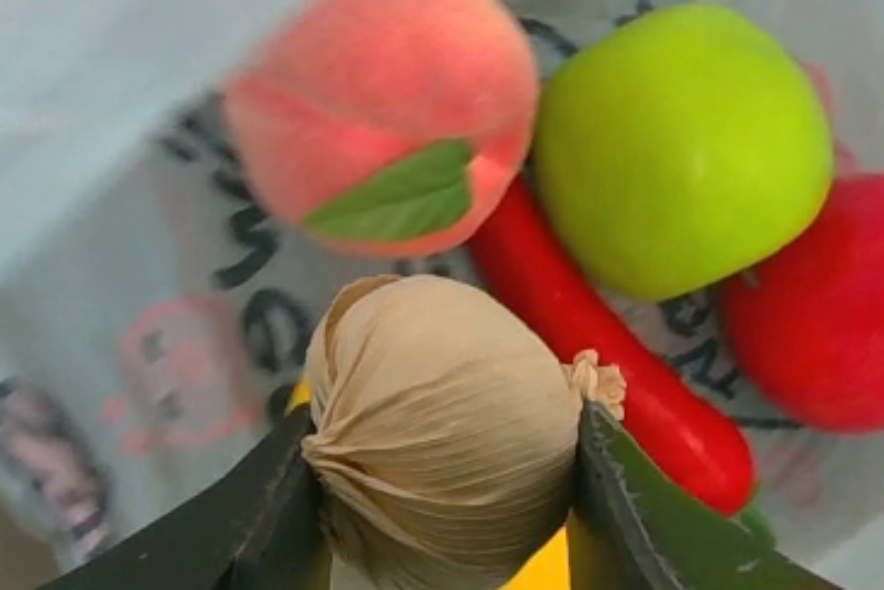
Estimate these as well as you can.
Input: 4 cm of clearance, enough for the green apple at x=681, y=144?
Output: Nope.
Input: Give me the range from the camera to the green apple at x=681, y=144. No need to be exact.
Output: 24 cm.
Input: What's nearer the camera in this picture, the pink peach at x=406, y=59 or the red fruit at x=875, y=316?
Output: The pink peach.
